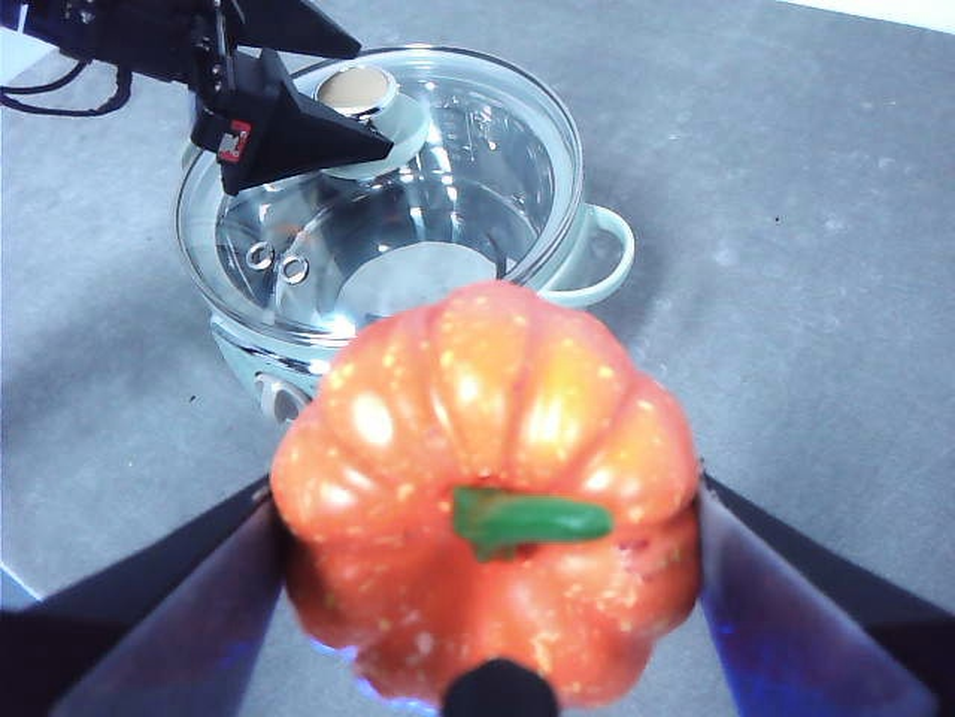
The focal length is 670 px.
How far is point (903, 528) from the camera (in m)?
0.391
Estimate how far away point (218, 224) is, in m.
0.422
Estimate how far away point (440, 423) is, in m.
0.095
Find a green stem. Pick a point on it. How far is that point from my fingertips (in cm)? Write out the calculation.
Where the fingertips would meet: pixel (488, 486), depth ≈ 13.4 cm
Green stem: pixel (496, 519), depth ≈ 9.2 cm
Ahead = object depth - fingertip depth = 9.2 - 13.4 = -4.2 cm
Right of the fingertips ≈ 0.1 cm
Down from the fingertips ≈ -0.4 cm
Distance = √(ahead² + right² + down²) = √((-4.2)² + 0.1² + (-0.4)²) = 4.2 cm
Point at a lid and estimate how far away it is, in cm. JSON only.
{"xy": [390, 262], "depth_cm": 52.9}
